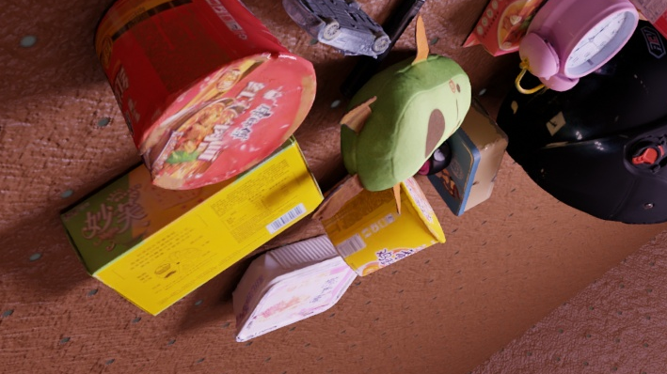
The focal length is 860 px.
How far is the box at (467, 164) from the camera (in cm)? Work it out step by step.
Endpoints: (495, 121), (449, 208)
Actual size ≈ 12.5 cm
Size in pixels = √((495 − 449)² + (208 − 121)²) = 98 px
Distance = focal length × actual size / size in pixels = 860 × 12.5 / 98 = 109.7 cm
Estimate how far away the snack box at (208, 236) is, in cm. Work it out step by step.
Endpoints: (91, 275), (296, 140)
Actual size ≈ 23.3 cm
Size in pixels = √((296 − 91)² + (275 − 140)²) = 245 px
Distance = focal length × actual size / size in pixels = 860 × 23.3 / 245 = 81.8 cm
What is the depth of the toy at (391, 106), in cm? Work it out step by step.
Endpoints: (451, 58), (317, 219)
Actual size ≈ 21.1 cm
Size in pixels = √((451 − 317)² + (219 − 58)²) = 209 px
Distance = focal length × actual size / size in pixels = 860 × 21.1 / 209 = 86.8 cm
